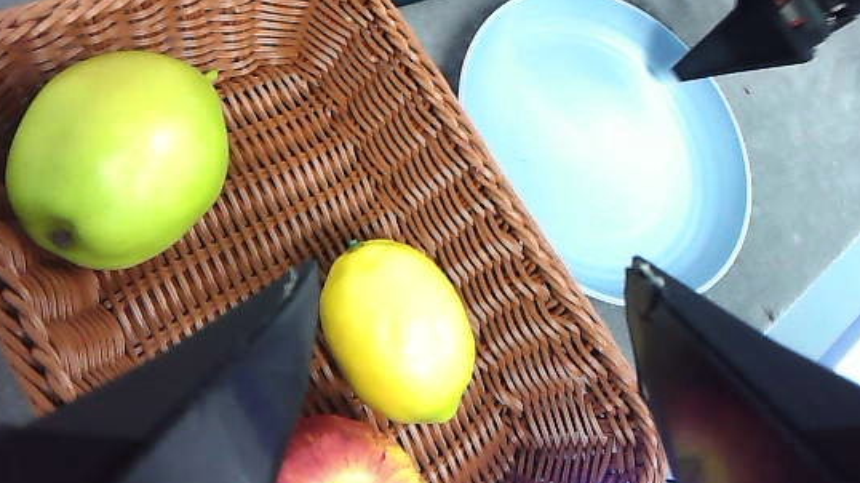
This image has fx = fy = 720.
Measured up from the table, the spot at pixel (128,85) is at 8.0 cm.
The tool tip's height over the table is 21.9 cm.
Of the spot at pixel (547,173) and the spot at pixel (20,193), the spot at pixel (547,173) is lower.
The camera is 33.9 cm above the table.
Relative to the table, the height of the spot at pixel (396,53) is 5.8 cm.
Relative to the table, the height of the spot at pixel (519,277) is 4.8 cm.
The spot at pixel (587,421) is 4.4 cm above the table.
